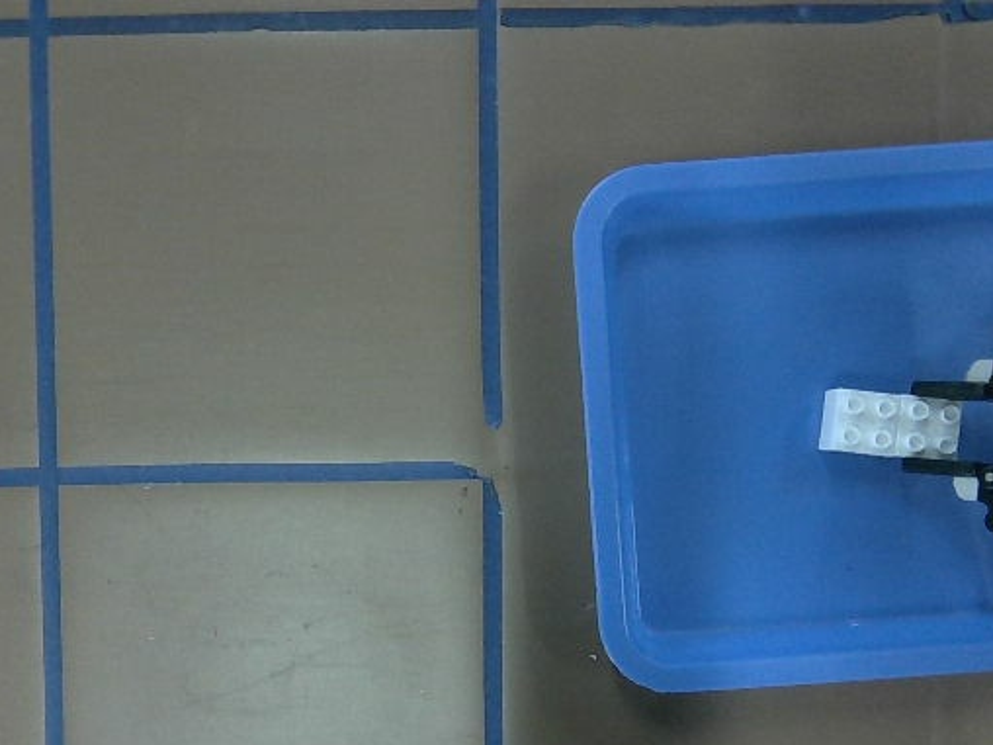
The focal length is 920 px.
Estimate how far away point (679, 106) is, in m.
0.459
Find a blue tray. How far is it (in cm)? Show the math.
Pixel: (767, 282)
Edge pixels: (838, 154), (872, 677)
Span in pixels = sqrt((872 - 838)^2 + (677 - 154)^2) = 524 px
Real span: about 25.8 cm
Depth = focal length * real span / span in pixels = 920 * 25.8 / 524 = 45.3 cm
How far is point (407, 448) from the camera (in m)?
0.480
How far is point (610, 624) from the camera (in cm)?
44.8
